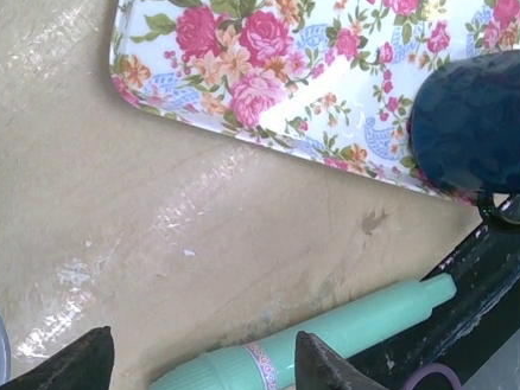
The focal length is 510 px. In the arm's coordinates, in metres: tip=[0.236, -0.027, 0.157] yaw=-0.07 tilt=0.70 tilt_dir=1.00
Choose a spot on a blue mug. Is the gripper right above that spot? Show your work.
Blue mug: at (518, 112)
Spot straight below the gripper: (112, 241)
Offset right in the picture: about 0.203 m
Offset up in the picture: about 0.071 m
Picture right, in the arm's axes = (cos(yaw), sin(yaw)) = (cos(-0.07), sin(-0.07)) = (0.998, -0.070)
Picture up, in the arm's axes = (-sin(yaw), cos(yaw)) = (0.070, 0.998)
Move = offset right * picture right + offset up * picture up = 0.203 * (0.998, -0.070) + 0.071 * (0.070, 0.998) = (0.208, 0.057) m
Target = tip + move = (0.236, -0.027) + (0.208, 0.057) = (0.444, 0.030) m
Length of the move = sqrt(0.208^2 + 0.057^2) = 0.216 m
Lined up (within 0.02 m)? 0.216 >= 0.02, so no
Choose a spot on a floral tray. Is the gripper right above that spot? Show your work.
Floral tray: at (280, 57)
Spot straight below the gripper: (112, 241)
Offset right in the picture: about 0.099 m
Offset up in the picture: about 0.101 m
Picture right, in the arm's axes = (cos(yaw), sin(yaw)) = (cos(-0.07), sin(-0.07)) = (0.998, -0.070)
Picture up, in the arm's axes = (-sin(yaw), cos(yaw)) = (0.070, 0.998)
Move = offset right * picture right + offset up * picture up = 0.099 * (0.998, -0.070) + 0.101 * (0.070, 0.998) = (0.106, 0.094) m
Target = tip + move = (0.236, -0.027) + (0.106, 0.094) = (0.342, 0.067) m
Length of the move = sqrt(0.106^2 + 0.094^2) = 0.142 m
Lined up (within 0.02 m)? 0.142 >= 0.02, so no
